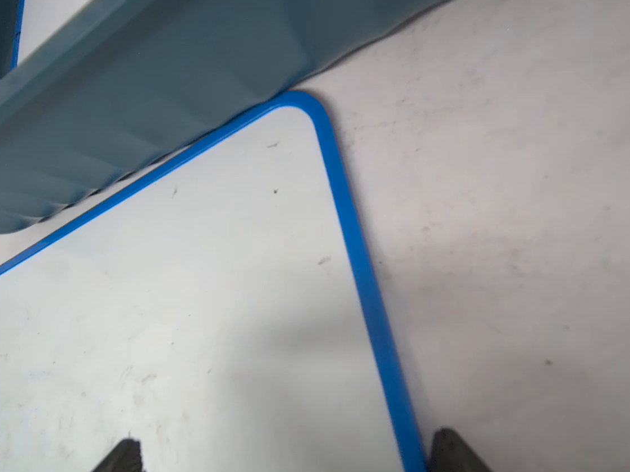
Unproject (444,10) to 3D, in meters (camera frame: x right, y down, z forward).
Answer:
(0.041, -0.068, 0.132)

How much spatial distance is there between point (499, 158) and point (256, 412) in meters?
0.104

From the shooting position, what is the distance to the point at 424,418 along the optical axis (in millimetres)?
104

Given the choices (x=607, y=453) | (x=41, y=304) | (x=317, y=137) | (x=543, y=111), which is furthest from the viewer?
(x=41, y=304)

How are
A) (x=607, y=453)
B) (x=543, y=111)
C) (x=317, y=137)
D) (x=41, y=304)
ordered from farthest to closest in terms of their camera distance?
1. (x=41, y=304)
2. (x=317, y=137)
3. (x=543, y=111)
4. (x=607, y=453)

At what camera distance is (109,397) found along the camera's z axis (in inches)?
5.88

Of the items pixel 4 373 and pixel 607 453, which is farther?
pixel 4 373

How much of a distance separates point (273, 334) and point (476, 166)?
7.9cm

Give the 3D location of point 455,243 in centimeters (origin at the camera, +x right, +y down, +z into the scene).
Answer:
(3.9, 0.2, 11.2)

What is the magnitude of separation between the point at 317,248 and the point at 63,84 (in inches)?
3.76

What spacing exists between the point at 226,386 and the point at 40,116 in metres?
0.110

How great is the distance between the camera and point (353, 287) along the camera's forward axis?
0.395 ft

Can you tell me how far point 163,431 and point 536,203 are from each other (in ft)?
0.466

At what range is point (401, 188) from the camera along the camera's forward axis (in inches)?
4.81

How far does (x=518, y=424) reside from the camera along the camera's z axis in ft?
0.313

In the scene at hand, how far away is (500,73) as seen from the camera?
0.119 m

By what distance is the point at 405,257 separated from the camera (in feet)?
0.382

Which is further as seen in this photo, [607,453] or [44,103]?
[44,103]

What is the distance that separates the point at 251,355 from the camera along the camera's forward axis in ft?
0.421

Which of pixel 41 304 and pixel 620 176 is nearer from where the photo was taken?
pixel 620 176

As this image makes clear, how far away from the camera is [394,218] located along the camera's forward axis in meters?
0.121

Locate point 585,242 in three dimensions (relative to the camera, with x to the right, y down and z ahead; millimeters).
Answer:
(66, 2, 100)

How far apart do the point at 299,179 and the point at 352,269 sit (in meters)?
0.038
